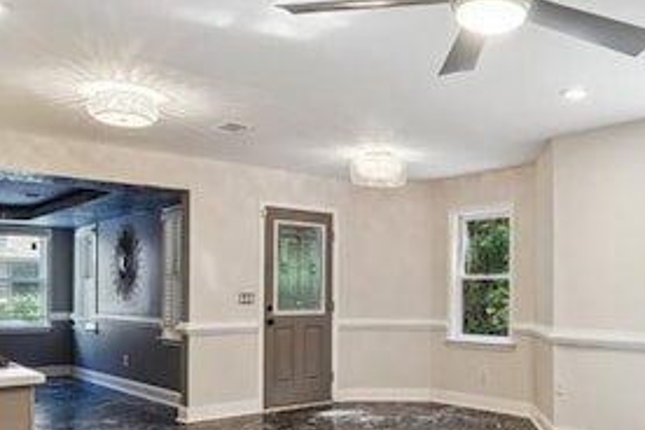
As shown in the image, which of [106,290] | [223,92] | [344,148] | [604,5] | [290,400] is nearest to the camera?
[604,5]

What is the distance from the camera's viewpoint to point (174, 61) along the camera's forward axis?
403cm

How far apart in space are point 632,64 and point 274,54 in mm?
1985

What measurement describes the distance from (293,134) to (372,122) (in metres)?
0.80

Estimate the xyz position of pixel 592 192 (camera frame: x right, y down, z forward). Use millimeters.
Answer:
(2143, -193, 4810)

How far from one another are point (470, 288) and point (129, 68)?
164 inches

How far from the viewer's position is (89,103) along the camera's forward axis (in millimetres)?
4296

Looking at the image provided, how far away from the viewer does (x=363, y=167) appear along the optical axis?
5313 mm

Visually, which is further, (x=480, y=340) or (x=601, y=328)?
(x=480, y=340)

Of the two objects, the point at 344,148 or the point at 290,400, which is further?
the point at 290,400

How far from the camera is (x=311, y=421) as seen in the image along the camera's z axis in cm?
618

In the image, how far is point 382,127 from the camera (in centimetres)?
515

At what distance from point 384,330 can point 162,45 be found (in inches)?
177

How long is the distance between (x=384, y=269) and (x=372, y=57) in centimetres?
413

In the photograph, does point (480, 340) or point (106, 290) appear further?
point (106, 290)

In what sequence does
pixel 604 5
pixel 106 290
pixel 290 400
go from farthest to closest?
pixel 106 290
pixel 290 400
pixel 604 5

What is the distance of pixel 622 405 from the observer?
438 centimetres

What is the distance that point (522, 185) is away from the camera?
6.34 m

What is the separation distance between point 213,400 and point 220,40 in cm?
408

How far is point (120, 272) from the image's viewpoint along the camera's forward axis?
9.08 m

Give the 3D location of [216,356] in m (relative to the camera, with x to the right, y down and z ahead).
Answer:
(-0.99, 1.43, 6.72)

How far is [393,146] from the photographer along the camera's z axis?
5741 mm

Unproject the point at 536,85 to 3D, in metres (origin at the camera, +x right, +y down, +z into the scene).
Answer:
(1.35, -0.82, 3.93)
